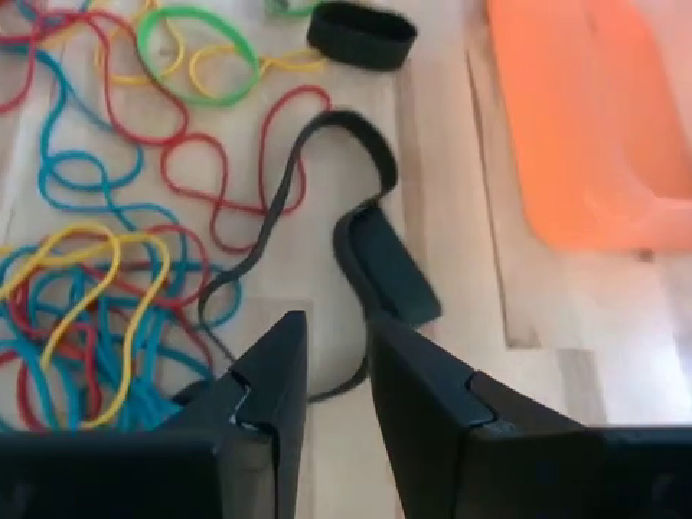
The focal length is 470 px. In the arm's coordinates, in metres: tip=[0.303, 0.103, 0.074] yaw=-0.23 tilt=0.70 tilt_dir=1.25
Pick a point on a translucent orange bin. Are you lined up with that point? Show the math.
Translucent orange bin: at (614, 196)
Spot straight below the gripper: (311, 373)
Error right in the image: about 0.109 m
Error up in the image: about 0.060 m
Image right, in the arm's axes = (cos(yaw), sin(yaw)) = (cos(-0.23), sin(-0.23)) = (0.974, -0.228)
Image up, in the arm's axes = (-sin(yaw), cos(yaw)) = (0.228, 0.974)
Move = error right * image right + error up * image up = 0.109 * (0.974, -0.228) + 0.060 * (0.228, 0.974) = (0.120, 0.034) m
New position = tip + move = (0.303, 0.103) + (0.120, 0.034) = (0.423, 0.137) m
Distance to move = sqrt(0.120^2 + 0.034^2) = 0.125 m
Lined up (within 0.02 m)? 0.125 >= 0.02, so no
